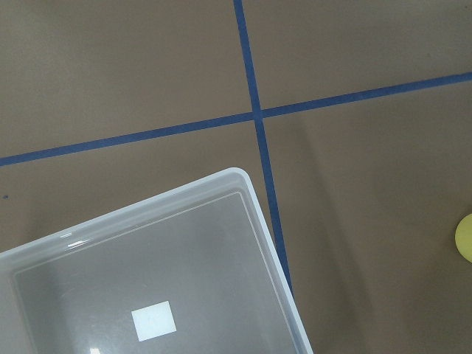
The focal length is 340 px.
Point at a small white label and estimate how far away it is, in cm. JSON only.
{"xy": [155, 321], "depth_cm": 38.3}
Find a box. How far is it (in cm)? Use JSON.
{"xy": [247, 222], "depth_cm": 38.8}
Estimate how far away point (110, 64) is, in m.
0.41
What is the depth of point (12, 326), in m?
0.39
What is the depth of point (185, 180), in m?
0.40
